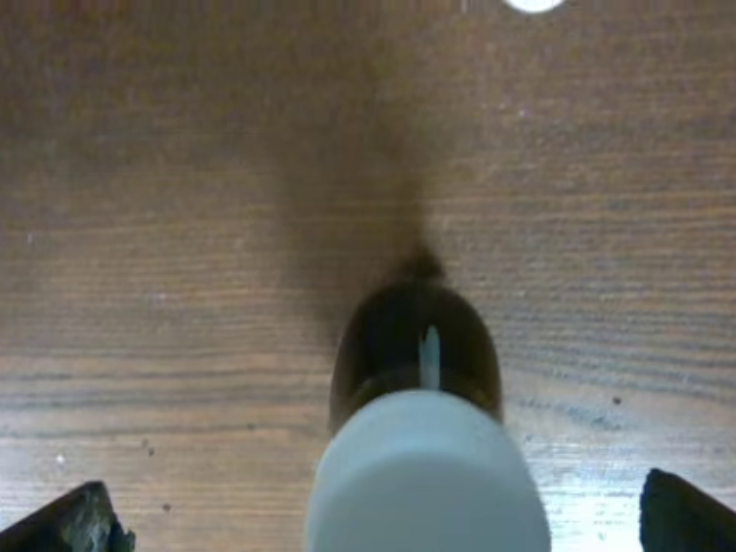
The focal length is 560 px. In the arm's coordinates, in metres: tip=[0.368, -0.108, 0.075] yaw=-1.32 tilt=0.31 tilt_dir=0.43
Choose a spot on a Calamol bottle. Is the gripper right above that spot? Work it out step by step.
Calamol bottle: at (426, 542)
Going straight down, the gripper lands at: (370, 387)
Gap right in the picture ~ 0.010 m
Gap up in the picture ~ 0.012 m, after correcting for the viewing angle (in raw pixels, the point is below the landing spot)
Picture right, in the arm's axes = (cos(yaw), sin(yaw)) = (cos(-1.32), sin(-1.32)) = (0.248, -0.969)
Picture up, in the arm's axes = (-sin(yaw), cos(yaw)) = (0.969, 0.248)
Move = gap right * picture right + gap up * picture up = 0.010 * (0.248, -0.969) + 0.012 * (0.969, 0.248) = (0.014, -0.007) m
New position = tip + move = (0.368, -0.108) + (0.014, -0.007) = (0.382, -0.115) m
Distance to move = sqrt(0.014**2 + (-0.007)**2) = 0.016 m
Lined up (within 0.02 m)? 0.016 < 0.02, so yes
